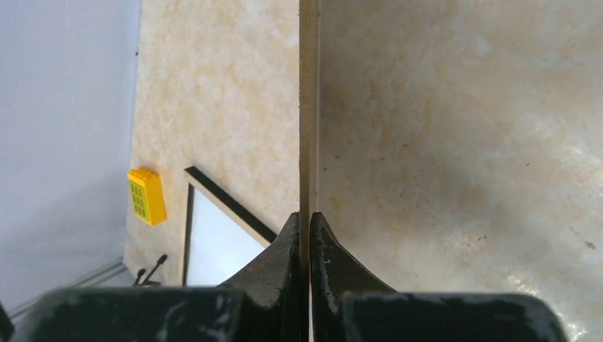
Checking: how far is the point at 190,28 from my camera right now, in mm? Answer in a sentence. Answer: Its depth is about 484 mm.
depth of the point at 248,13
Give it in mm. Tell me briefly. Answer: Roughly 407 mm from the viewpoint.
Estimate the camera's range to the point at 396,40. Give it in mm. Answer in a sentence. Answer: It's about 306 mm away.
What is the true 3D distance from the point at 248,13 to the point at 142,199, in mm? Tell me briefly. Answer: Roughly 438 mm in a straight line.
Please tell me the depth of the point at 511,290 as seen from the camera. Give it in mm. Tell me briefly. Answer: Close to 305 mm.
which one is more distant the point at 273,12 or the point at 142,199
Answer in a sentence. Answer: It's the point at 142,199.
